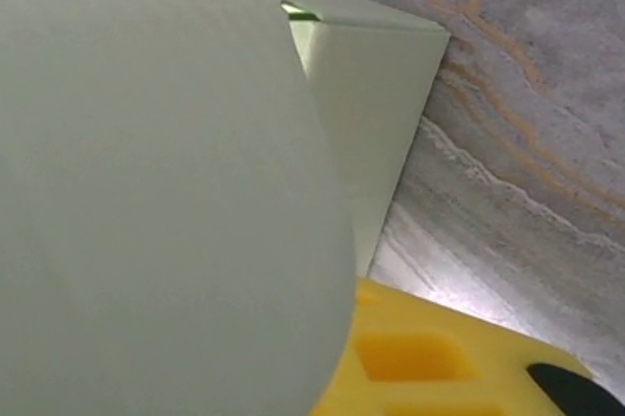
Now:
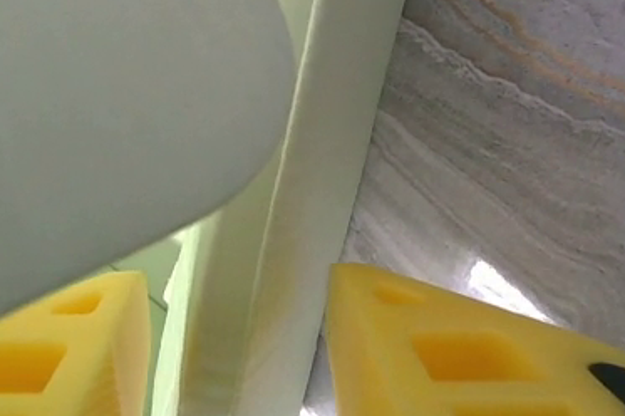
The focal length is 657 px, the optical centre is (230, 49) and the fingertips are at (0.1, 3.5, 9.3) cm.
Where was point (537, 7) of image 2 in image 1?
[550, 121]
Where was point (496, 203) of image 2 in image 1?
[498, 301]
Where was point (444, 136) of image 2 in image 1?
[451, 230]
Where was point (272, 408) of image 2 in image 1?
out of view
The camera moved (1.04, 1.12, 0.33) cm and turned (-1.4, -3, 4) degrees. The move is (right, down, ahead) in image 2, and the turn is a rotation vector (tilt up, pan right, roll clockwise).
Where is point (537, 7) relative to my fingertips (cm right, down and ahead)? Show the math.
Match in image 1: (550, 121)
Lens distortion: small
With the camera's turn undone = (550, 121) rotated by (1.4, 3, -4) degrees = (597, 82)
Parallax in y = 82 - 7 = 75 px
Pixels from centre = 82 - 49 = 33 px
Depth = (focal length * move down - pixels from centre * move ahead) / parallax = (657 * 1.12 - 33 * 0.33) / 75 = (735.84 - 10.89) / 75 = 724.95 / 75 = 9.7 cm
Right of the camera = (x - centre x) * depth / focal length = (537 - 230) * 9.7 / 657 = 4.5 cm
Down from the camera = (y - centre y) * depth / focal length = (7 - 49) * 9.7 / 657 = -0.6 cm
Offset = (right, down, depth) - fingertips = (4.5, -0.6, 9.7) - (0.1, 3.5, 9.3) = (4.4, -4.1, 0.4) cm
Between the fingers? no
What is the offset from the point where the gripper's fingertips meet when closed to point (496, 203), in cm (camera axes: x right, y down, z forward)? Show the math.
Match in image 1: (498, 301)
Lens distortion: small
With the camera's turn undone = (498, 301) rotated by (1.4, 3, -4) degrees = (553, 268)
Parallax in y = 268 - 203 = 65 px
Pixels from centre = 268 - 49 = 219 px
Depth = (focal length * move down - pixels from centre * move ahead) / parallax = (657 * 1.12 - 219 * 0.33) / 65 = (735.84 - 72.27) / 65 = 663.57 / 65 = 10.2 cm
Right of the camera = (x - centre x) * depth / focal length = (496 - 230) * 10.2 / 657 = 4.1 cm
Down from the camera = (y - centre y) * depth / focal length = (203 - 49) * 10.2 / 657 = 2.4 cm
Offset = (right, down, depth) - fingertips = (4.1, 2.4, 10.2) - (0.1, 3.5, 9.3) = (4.0, -1.1, 0.9) cm
Between the fingers? maybe
